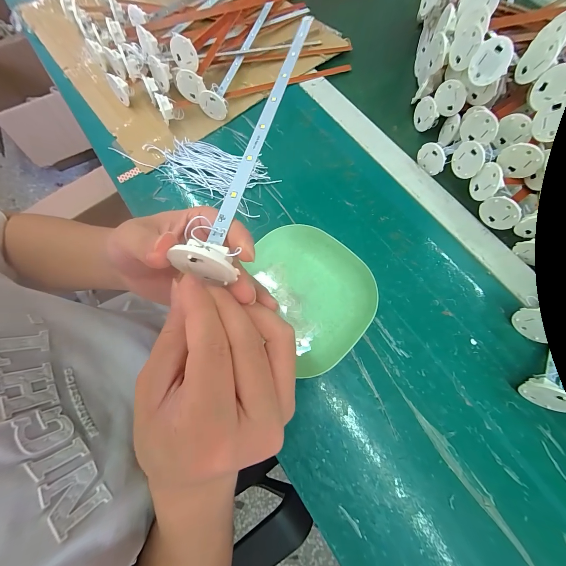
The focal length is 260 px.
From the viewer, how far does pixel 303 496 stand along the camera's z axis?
9.22 inches

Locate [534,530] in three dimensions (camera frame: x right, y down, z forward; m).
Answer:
(0.217, 0.214, 0.220)

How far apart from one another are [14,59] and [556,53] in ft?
6.743

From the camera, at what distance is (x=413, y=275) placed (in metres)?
0.289

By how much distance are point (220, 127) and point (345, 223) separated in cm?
22.7

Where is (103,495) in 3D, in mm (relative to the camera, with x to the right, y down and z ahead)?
(-123, 146, 176)

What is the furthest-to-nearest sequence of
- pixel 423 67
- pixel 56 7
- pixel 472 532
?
pixel 56 7, pixel 423 67, pixel 472 532

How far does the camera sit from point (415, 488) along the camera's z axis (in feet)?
0.763

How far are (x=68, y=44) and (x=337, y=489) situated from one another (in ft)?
2.414

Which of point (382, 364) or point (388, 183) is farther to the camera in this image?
point (388, 183)

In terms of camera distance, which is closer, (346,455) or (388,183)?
(346,455)

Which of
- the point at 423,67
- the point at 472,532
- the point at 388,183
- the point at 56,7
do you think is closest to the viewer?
the point at 472,532

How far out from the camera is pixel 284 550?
0.358m

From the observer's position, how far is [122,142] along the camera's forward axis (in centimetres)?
36.2

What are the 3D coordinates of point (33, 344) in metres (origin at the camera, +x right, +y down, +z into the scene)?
(-0.186, 0.046, 0.190)

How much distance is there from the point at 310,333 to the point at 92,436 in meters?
0.202

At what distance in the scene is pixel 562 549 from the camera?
217 mm

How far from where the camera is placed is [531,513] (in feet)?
0.735

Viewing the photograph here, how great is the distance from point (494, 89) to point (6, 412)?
1.746 feet

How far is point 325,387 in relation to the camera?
0.850ft

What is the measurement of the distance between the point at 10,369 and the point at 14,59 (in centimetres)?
193.4

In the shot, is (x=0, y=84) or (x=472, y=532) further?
(x=0, y=84)

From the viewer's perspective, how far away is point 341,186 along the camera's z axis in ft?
1.073
